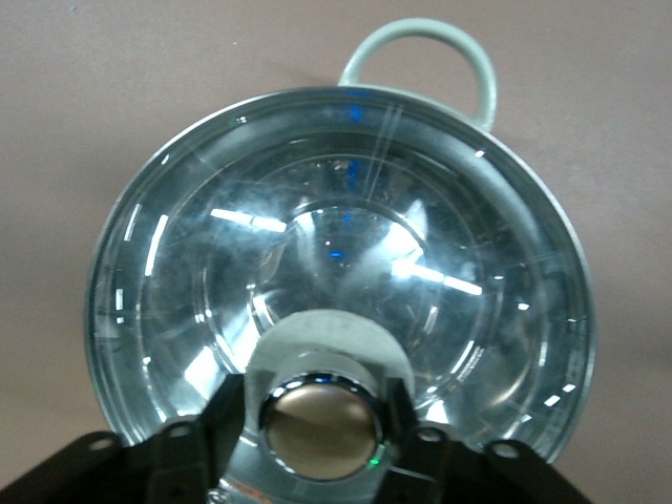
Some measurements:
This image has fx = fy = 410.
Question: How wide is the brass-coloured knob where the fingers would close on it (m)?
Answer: 0.037 m or so.

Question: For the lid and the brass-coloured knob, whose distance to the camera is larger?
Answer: The more distant is the lid.

